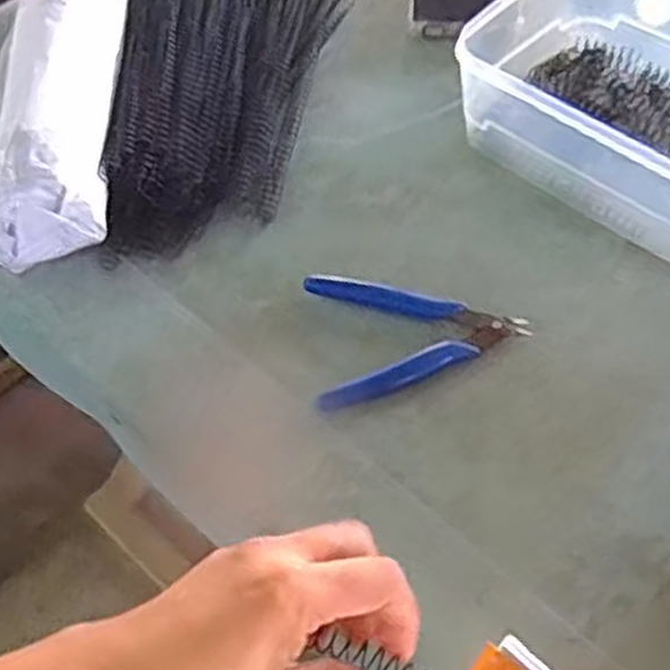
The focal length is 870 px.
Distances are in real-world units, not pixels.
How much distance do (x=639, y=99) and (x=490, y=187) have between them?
12.0 centimetres

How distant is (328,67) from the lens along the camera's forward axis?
0.643 meters

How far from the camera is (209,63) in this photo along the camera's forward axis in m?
0.607

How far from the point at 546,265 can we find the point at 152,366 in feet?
0.796

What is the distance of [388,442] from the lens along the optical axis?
454 millimetres

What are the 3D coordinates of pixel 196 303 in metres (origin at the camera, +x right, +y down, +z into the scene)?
(-0.084, -0.018, 0.514)

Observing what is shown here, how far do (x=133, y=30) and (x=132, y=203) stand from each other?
0.156 meters

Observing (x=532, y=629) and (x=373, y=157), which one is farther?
(x=373, y=157)

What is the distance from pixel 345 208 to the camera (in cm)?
56.3

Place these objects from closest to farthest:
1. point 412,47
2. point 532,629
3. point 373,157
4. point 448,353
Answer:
point 532,629 < point 448,353 < point 373,157 < point 412,47

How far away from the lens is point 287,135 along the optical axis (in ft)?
1.941

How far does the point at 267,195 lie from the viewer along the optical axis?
1.839ft

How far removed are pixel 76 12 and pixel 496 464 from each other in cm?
41.6

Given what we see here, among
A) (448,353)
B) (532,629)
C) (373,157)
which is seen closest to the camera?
(532,629)

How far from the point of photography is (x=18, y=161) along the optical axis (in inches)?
19.65

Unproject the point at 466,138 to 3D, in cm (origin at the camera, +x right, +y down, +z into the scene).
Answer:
(8.4, -12.8, 59.3)

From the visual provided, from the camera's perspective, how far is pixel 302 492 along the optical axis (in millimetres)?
440

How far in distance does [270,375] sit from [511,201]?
20.0 cm

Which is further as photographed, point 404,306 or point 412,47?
point 412,47

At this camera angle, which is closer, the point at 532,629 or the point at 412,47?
the point at 532,629

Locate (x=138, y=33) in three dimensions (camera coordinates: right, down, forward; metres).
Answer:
(-0.137, -0.205, 0.605)

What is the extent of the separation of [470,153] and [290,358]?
0.202m

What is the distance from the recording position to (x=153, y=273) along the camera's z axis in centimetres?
52.6
